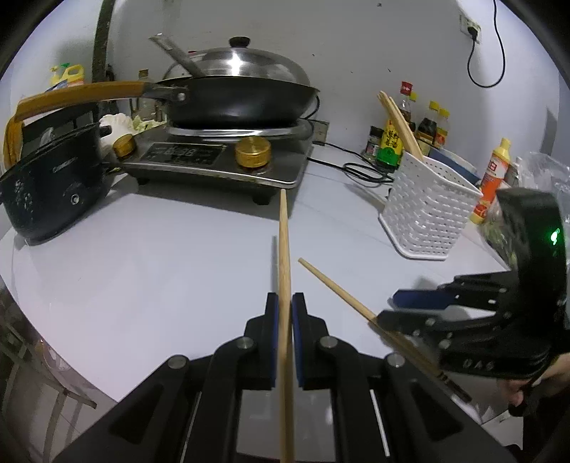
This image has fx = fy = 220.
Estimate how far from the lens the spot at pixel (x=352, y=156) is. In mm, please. The spot at pixel (x=352, y=156) sits about 587mm away.
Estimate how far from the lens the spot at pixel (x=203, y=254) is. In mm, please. The spot at pixel (x=203, y=254) sits about 219mm away.
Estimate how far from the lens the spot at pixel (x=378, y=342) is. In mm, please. The spot at pixel (x=378, y=342) sits about 161mm away.
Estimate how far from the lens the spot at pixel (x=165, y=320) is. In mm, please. The spot at pixel (x=165, y=320) sits about 154mm away.
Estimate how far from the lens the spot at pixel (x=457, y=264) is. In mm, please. The spot at pixel (x=457, y=264) sits about 258mm away.
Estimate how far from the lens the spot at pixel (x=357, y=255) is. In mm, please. The spot at pixel (x=357, y=255) sits about 247mm away.
